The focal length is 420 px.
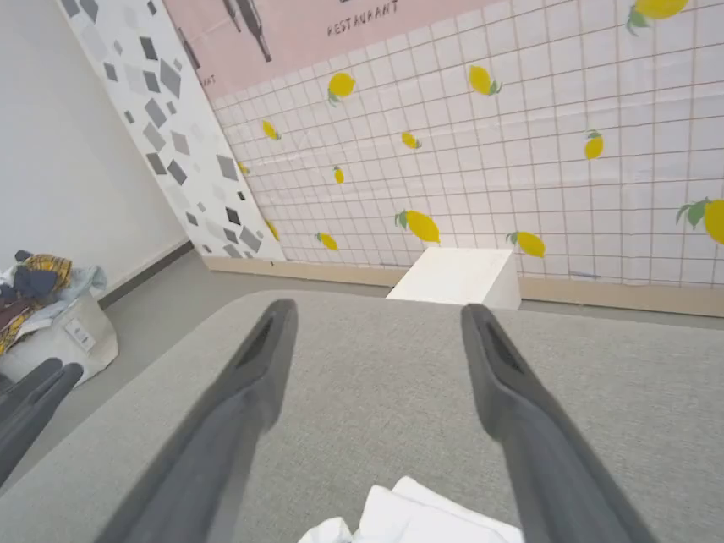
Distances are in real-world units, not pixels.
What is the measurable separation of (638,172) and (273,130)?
2.836 feet

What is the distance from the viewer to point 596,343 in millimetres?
338

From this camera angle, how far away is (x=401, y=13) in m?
0.781

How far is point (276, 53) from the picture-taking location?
38.96 inches

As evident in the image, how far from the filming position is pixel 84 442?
0.437 m

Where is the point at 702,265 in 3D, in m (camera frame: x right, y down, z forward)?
(0.616, -0.011, 0.731)

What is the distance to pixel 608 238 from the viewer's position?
800 mm

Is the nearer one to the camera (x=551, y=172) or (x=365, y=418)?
(x=365, y=418)

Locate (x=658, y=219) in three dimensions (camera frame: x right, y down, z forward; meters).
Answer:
(0.532, -0.093, 0.731)

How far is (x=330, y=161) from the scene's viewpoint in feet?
3.569

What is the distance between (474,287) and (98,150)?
1697 mm

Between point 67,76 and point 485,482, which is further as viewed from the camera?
point 67,76

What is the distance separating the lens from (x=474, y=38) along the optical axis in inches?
29.03

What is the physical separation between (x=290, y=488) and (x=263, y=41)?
1005 millimetres

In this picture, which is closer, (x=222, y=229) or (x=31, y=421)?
(x=31, y=421)

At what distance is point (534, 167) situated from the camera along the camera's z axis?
805mm

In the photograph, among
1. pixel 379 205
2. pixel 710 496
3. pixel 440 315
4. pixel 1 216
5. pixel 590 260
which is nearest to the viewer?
pixel 710 496

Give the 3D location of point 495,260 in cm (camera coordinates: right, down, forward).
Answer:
(29.5, -2.3, 91.5)

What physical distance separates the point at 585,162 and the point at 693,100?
0.584 ft

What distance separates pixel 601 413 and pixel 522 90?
2.096 ft

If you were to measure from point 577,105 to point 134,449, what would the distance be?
81.0 centimetres

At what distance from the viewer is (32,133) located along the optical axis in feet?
5.145

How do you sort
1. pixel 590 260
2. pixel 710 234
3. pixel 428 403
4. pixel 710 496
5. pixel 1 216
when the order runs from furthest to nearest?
pixel 1 216 → pixel 590 260 → pixel 710 234 → pixel 428 403 → pixel 710 496
